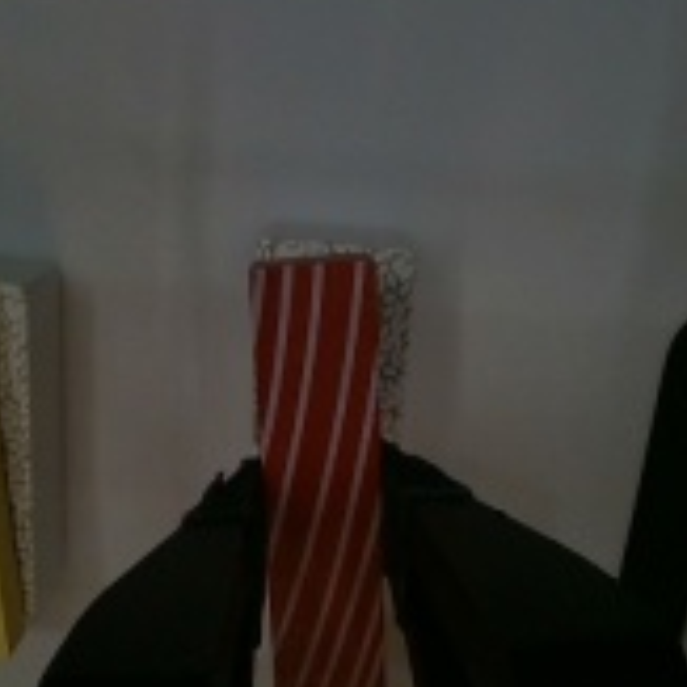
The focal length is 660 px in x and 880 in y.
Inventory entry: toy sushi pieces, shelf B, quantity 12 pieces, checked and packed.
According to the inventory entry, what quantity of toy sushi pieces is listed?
12 pieces
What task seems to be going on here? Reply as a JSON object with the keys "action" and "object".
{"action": "gripping or positioning to grip", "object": "red block with pale stripes on a speckled white base"}
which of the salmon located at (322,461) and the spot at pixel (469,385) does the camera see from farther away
The spot at pixel (469,385)
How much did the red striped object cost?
Can't tell from the photo
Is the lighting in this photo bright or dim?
Dim
